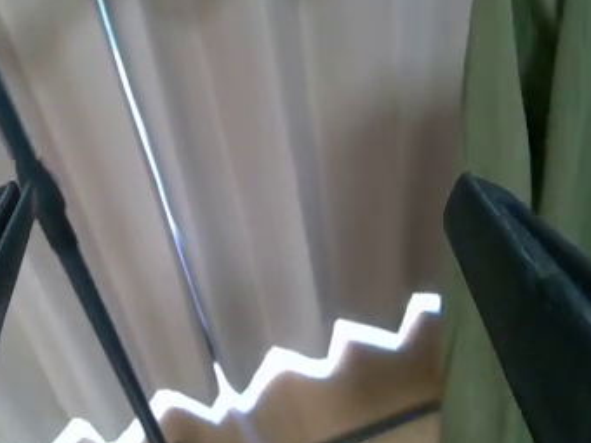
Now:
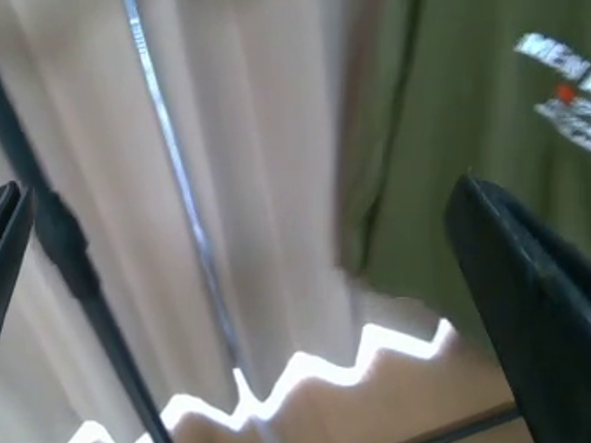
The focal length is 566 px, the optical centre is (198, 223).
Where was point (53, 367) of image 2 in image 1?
[40, 359]
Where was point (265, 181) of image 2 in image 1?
[230, 176]
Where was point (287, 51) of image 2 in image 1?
[244, 57]
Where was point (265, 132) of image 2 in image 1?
[228, 131]
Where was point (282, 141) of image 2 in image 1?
[244, 139]
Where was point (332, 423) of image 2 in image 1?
[307, 413]
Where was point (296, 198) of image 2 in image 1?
[260, 192]
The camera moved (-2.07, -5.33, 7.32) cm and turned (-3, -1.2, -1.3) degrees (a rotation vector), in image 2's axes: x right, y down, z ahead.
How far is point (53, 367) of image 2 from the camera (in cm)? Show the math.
Match in image 1: (40, 359)
Lens distortion: small
Corrected for the turn = (40, 359) rotated by (3, 1.2, 1.3) degrees = (52, 324)
Shift in y = 324 - 367 = -43 px
Pixels from centre = 324 - 223 = 101 px
Depth = (focal length · move down - pixels from centre · move ahead) / shift = (566 · (-5.33) - 101 · 7.32) / (-43) = (-3016.78 - 739.32) / (-43) = -3756.1 / (-43) = 87.4 cm
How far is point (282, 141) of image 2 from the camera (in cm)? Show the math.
Match in image 1: (244, 139)
Lens distortion: small
Corrected for the turn = (244, 139) rotated by (3, 1.2, 1.3) degrees = (259, 109)
Shift in y = 109 - 141 = -32 px
Pixels from centre = 109 - 223 = -114 px
Depth = (focal length · move down - pixels from centre · move ahead) / shift = (566 · (-5.33) - (-114) · 7.32) / (-32) = (-3016.78 - (-834.48)) / (-32) = -2182.3 / (-32) = 68.2 cm
